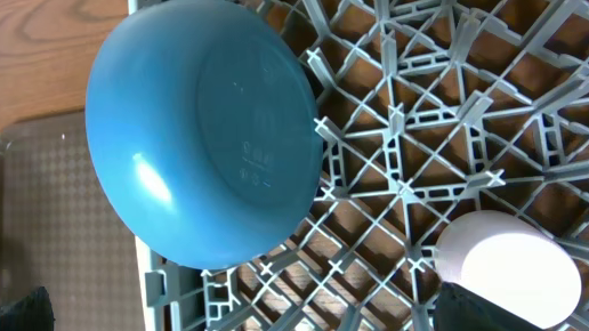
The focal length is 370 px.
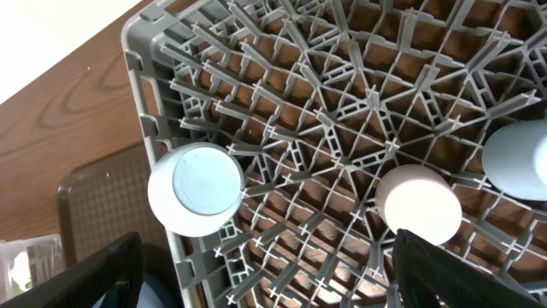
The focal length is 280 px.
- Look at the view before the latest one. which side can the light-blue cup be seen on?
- Left
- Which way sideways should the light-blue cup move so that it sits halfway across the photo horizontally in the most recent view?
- Left
